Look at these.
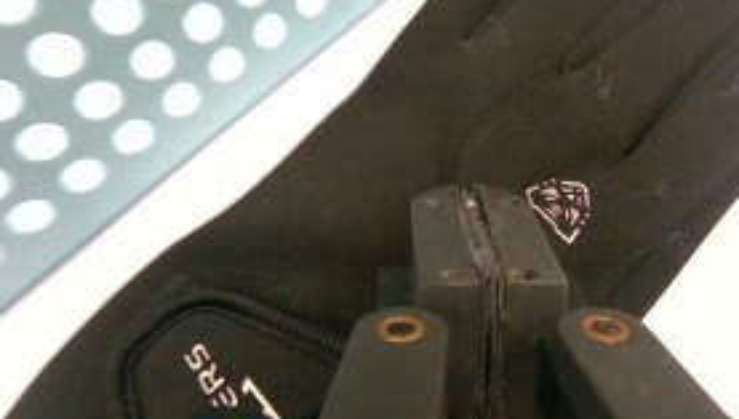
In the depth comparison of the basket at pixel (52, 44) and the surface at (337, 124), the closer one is the basket at pixel (52, 44).
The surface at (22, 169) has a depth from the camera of 5.3 inches.
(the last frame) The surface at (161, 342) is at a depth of 5.1 inches.
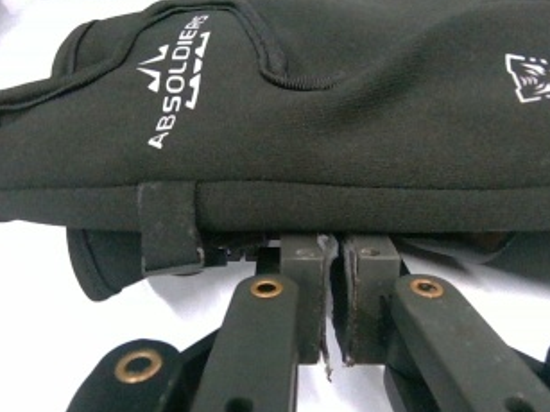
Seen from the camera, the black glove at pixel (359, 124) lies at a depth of 3.4 inches.
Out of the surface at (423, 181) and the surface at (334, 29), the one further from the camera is the surface at (334, 29).
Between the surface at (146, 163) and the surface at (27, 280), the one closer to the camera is the surface at (146, 163).
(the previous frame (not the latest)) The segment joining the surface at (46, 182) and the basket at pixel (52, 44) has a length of 1.5 inches.
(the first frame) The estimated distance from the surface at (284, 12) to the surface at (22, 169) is 2.9 inches.
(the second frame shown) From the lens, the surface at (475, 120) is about 3.2 inches away.
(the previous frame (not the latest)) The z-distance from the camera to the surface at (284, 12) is 6.2 inches.
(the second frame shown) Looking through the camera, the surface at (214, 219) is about 3.4 inches away.
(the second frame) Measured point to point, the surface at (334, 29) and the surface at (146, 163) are 2.4 inches apart.
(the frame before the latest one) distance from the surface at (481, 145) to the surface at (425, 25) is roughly 1.8 inches
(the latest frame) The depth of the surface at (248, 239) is 3.8 inches.
